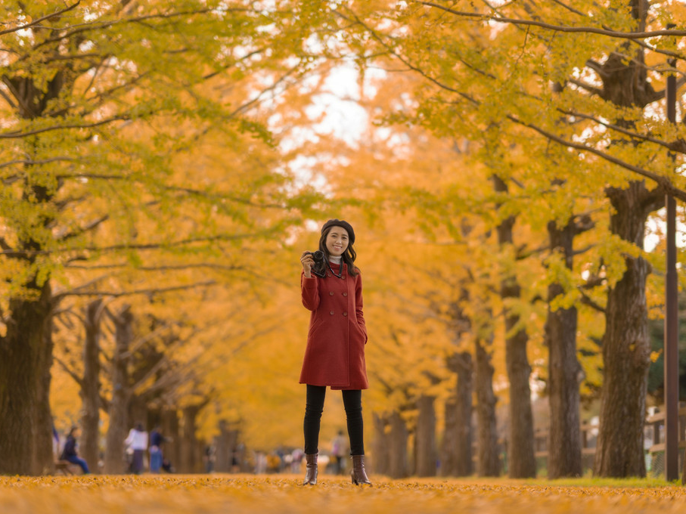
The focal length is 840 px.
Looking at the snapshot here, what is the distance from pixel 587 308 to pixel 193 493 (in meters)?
10.6

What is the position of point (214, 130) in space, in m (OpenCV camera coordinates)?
(-1.90, -1.87, 12.38)

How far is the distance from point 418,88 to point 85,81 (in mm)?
6180

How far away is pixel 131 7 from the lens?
11921mm

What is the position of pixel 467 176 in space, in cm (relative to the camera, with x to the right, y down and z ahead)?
(228, -147, 1524)

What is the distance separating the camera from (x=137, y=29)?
10291 millimetres

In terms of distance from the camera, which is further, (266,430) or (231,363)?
(266,430)

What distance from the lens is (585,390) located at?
23.1m

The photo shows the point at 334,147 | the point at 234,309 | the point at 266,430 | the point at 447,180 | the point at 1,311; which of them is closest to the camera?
the point at 1,311

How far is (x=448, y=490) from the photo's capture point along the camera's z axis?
19.6 feet

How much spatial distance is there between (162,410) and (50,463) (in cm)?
1465

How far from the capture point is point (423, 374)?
82.8 feet

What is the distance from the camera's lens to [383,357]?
26.7 metres

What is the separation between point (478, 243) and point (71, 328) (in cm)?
1135

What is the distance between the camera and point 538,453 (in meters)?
22.4

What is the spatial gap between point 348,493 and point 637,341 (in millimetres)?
7582

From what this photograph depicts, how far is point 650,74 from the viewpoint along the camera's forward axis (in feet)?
40.5

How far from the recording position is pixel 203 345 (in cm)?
2409

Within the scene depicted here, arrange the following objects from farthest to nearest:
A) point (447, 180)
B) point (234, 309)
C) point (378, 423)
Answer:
point (378, 423), point (234, 309), point (447, 180)

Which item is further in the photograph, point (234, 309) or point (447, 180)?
point (234, 309)

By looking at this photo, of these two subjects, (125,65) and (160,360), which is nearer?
(125,65)

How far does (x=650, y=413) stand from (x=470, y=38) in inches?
701

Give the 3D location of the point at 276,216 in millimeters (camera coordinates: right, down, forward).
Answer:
(-1425, -867, 17906)
